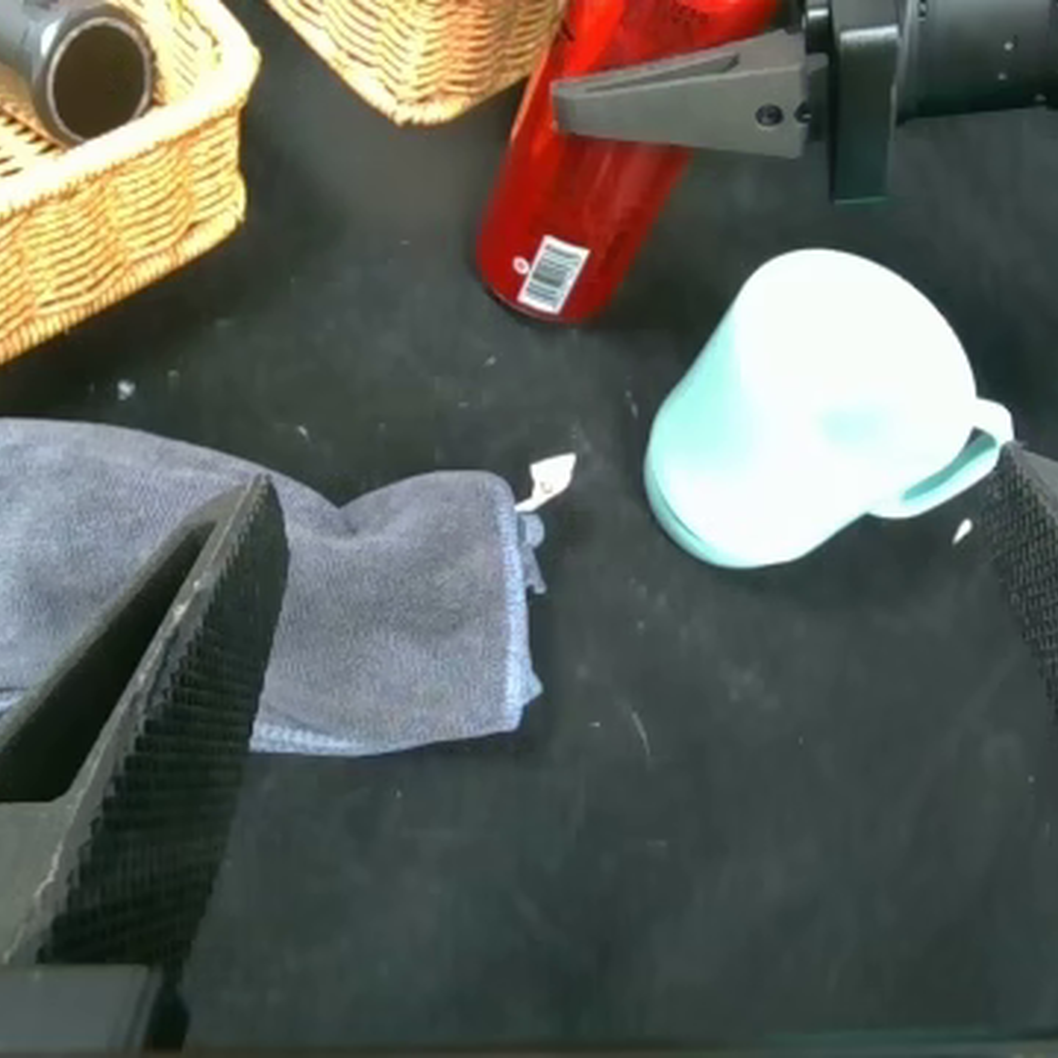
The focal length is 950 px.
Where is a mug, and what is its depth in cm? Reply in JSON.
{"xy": [815, 412], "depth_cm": 27.6}
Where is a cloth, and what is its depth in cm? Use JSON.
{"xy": [389, 621], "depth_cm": 25.3}
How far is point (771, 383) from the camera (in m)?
0.272
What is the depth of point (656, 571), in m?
0.335
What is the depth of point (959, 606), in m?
0.369
